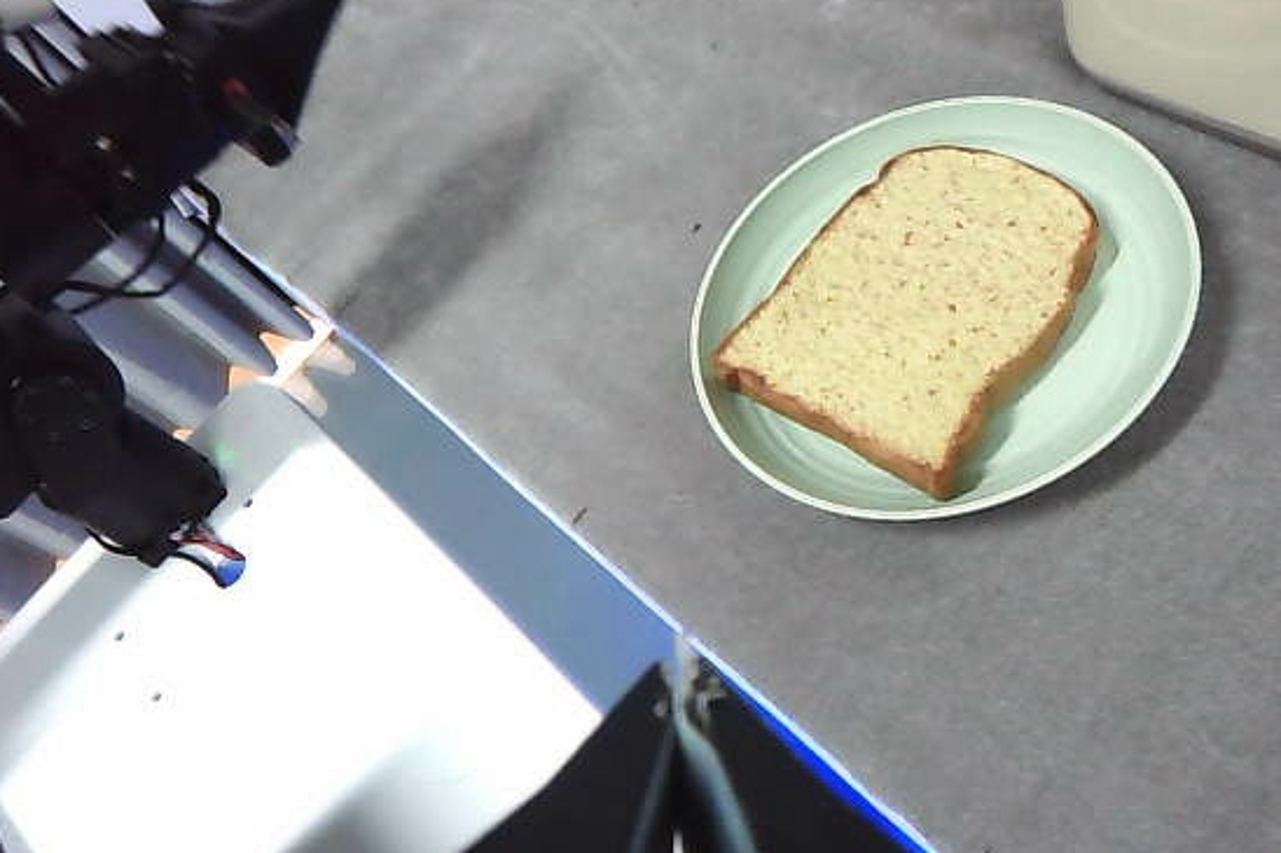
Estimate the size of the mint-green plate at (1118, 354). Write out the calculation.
Physical size ~ 19.7 cm
Edge pixels: (713, 424), (1179, 191)
Size in the image = sqrt((1179 - 713)**2 + (424 - 191)**2) = 521 px
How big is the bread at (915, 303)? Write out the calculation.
Physical size ~ 14.0 cm
Edge pixels: (827, 433), (1014, 159)
Size in the image = sqrt((1014 - 827)**2 + (433 - 159)**2) = 332 px
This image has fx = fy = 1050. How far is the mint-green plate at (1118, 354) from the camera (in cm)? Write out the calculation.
Depth = focal length * physical size / size in the image = 1050 * 19.7 / 521 = 39.7 cm
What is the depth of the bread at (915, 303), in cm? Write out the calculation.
Depth = focal length * physical size / size in the image = 1050 * 14.0 / 332 = 44.3 cm
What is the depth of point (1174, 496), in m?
0.373
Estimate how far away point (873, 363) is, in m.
0.416
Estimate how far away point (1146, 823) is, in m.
0.333
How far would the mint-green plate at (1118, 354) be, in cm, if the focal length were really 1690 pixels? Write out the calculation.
Depth = focal length * physical size / size in the image = 1690 * 19.7 / 521 = 63.9 cm
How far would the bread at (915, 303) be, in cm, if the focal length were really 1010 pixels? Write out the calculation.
Depth = focal length * physical size / size in the image = 1010 * 14.0 / 332 = 42.6 cm
